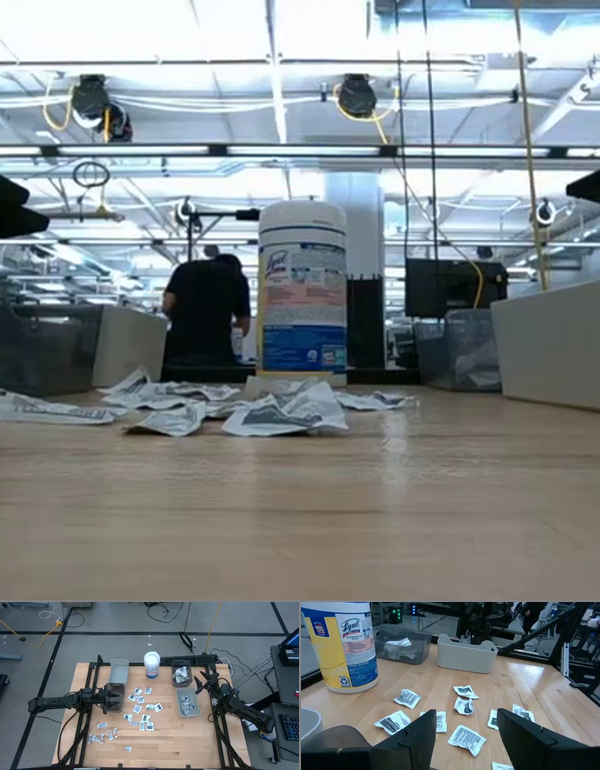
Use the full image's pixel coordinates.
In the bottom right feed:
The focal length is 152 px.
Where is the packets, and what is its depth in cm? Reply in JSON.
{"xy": [464, 737], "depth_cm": 26.2}
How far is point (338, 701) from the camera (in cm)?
30.1
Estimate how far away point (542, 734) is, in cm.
6.7
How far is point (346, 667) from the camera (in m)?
0.29
